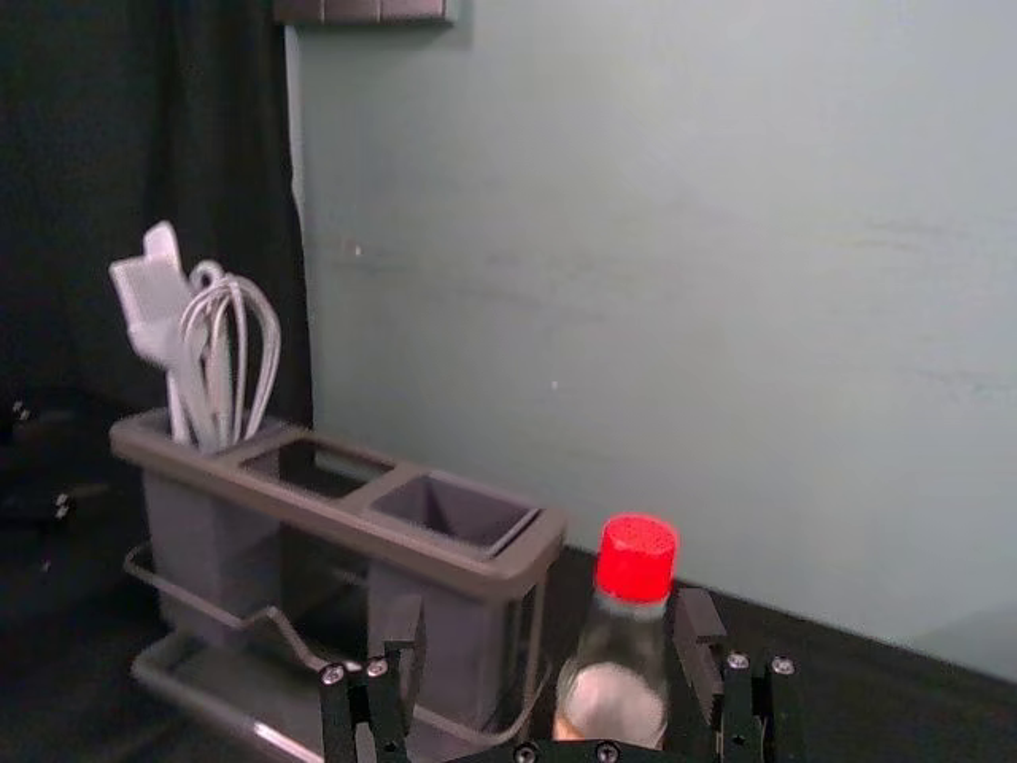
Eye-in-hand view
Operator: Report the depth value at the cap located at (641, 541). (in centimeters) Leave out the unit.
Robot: 23.9
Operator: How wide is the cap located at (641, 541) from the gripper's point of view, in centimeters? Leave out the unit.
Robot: 2.8
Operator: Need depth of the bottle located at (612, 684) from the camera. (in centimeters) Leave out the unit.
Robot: 25.0
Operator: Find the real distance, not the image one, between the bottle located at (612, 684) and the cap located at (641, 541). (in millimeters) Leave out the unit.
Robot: 62
